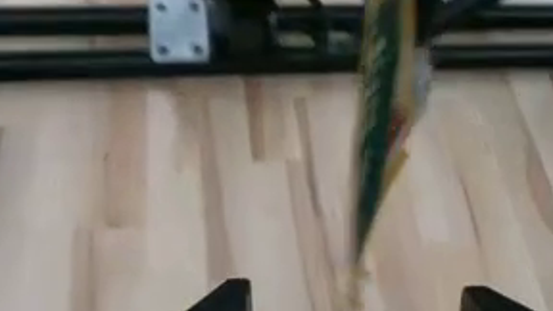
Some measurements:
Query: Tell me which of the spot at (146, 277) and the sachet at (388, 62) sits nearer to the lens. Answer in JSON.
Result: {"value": "sachet at (388, 62)"}
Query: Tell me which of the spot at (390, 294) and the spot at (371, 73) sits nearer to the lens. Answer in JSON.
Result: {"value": "spot at (371, 73)"}
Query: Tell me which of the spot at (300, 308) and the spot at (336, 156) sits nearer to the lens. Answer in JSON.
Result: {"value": "spot at (300, 308)"}
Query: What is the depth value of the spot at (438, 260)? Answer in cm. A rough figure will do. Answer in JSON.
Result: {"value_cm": 50}
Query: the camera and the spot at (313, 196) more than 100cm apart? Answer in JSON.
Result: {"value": false}
